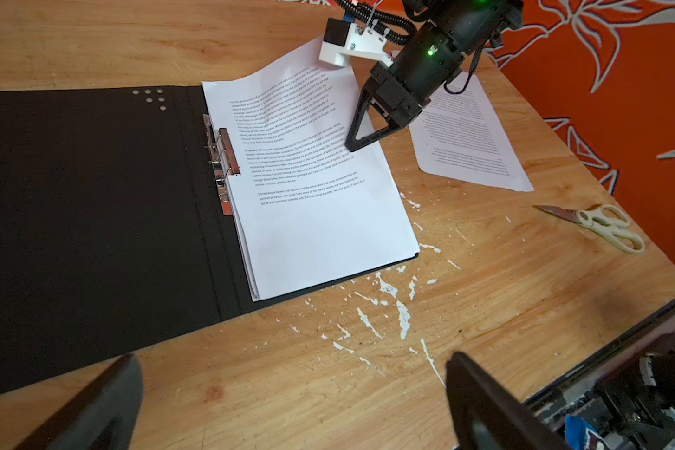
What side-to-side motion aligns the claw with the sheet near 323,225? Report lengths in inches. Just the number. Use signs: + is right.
1.7
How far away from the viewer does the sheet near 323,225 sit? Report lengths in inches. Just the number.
15.1
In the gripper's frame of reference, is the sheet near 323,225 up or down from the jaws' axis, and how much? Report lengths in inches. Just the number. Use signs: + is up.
-4.7
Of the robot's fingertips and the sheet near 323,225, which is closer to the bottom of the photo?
the robot's fingertips
